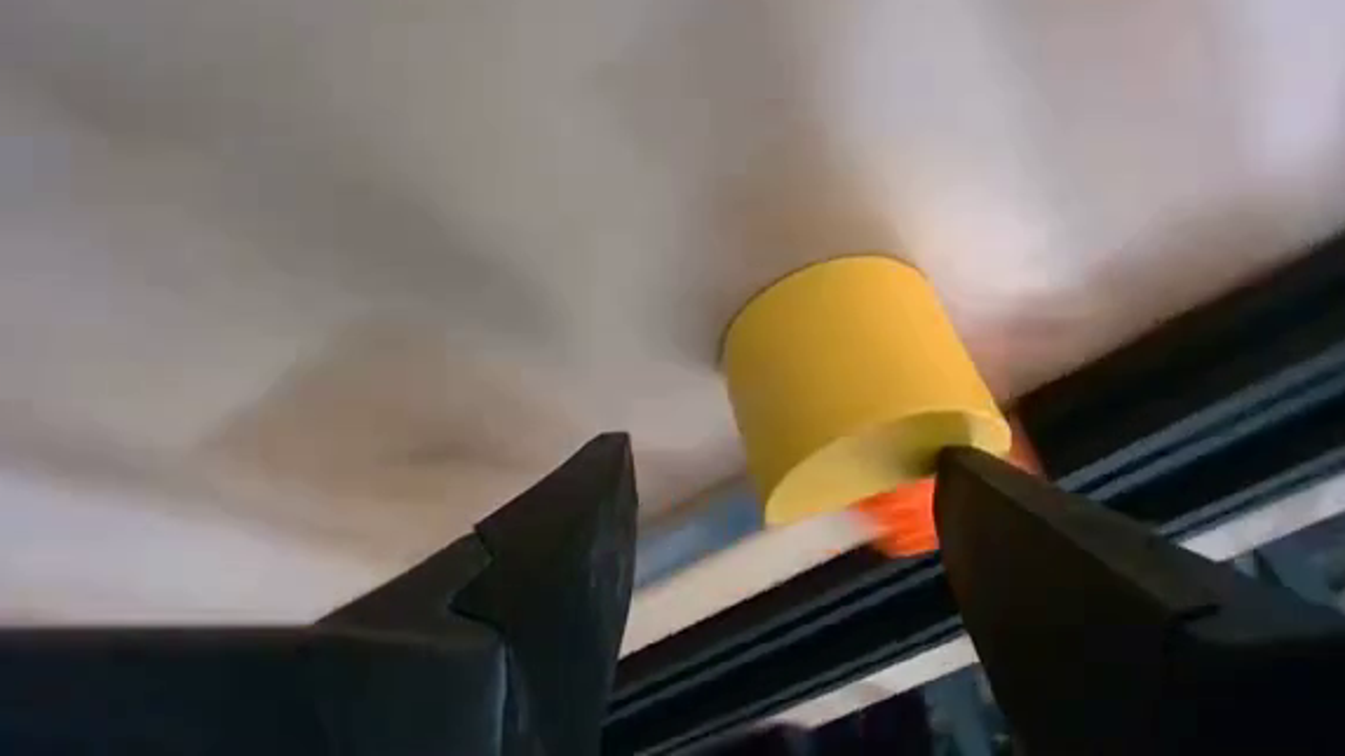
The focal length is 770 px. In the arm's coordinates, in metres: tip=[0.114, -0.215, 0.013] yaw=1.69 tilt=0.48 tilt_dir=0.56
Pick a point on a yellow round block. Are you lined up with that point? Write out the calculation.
Yellow round block: at (862, 381)
Where the gripper would land: (792, 466)
Error right in the image ≈ 0.009 m
Error up in the image ≈ 0.016 m
Image right, in the arm's axes = (cos(yaw), sin(yaw)) = (cos(1.69), sin(1.69)) = (-0.119, 0.993)
Image up, in the arm's axes = (-sin(yaw), cos(yaw)) = (-0.993, -0.119)
Move = error right · image right + error up · image up = 0.009 · (-0.119, 0.993) + 0.016 · (-0.993, -0.119) = (-0.017, 0.007) m
Goal = tip + move = (0.114, -0.215) + (-0.017, 0.007) = (0.097, -0.208) m
Distance to move = √((-0.017)² + 0.007²) = 0.018 m
Lined up (within 0.02 m)? 0.018 < 0.02, so yes
